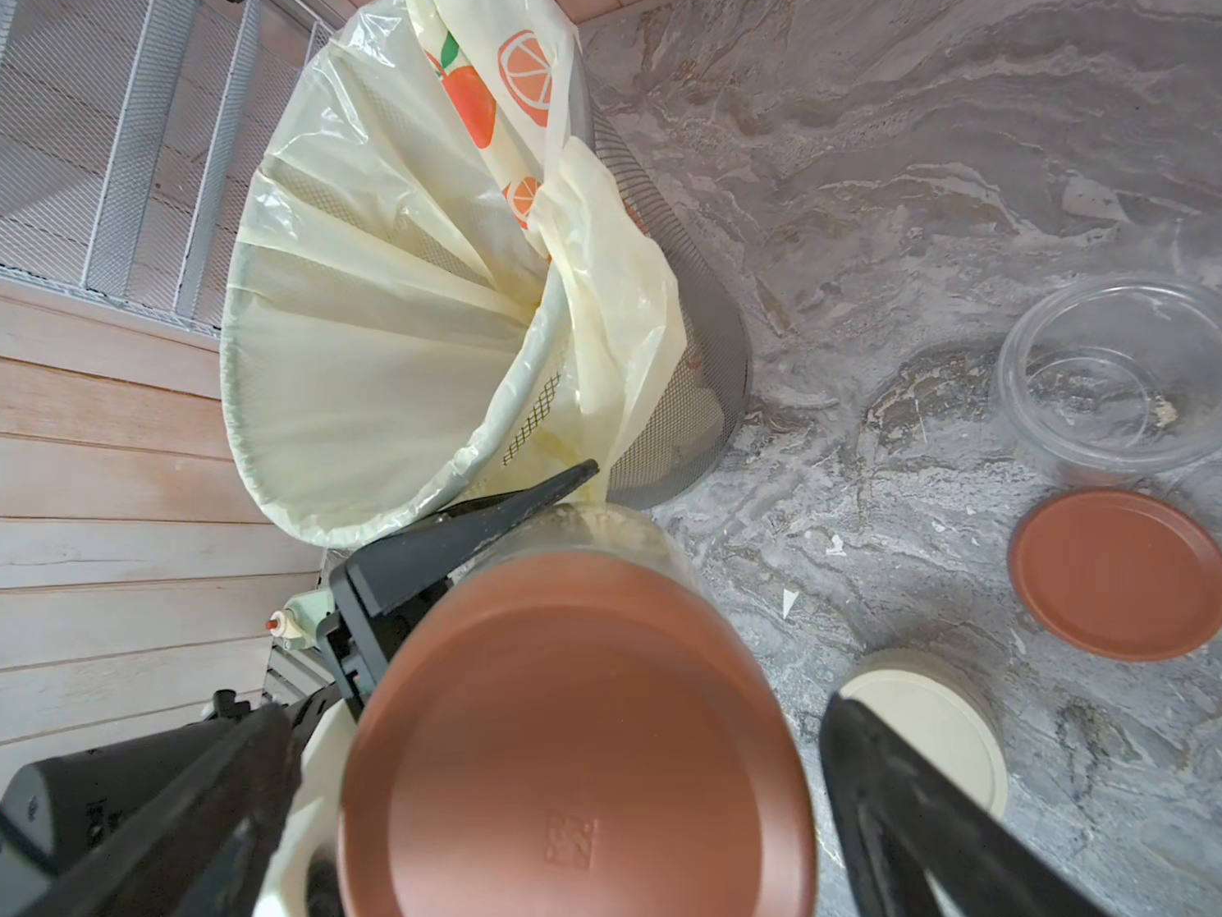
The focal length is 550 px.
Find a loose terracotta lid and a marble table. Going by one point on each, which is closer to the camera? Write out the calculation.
Loose terracotta lid: pixel (1120, 575), depth ≈ 28.7 cm
Marble table: pixel (1086, 106), depth ≈ 33.4 cm
Depths: 28.7 < 33.4
Closer: loose terracotta lid
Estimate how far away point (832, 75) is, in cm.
42.6
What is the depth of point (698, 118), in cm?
48.9
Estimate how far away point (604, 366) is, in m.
0.191
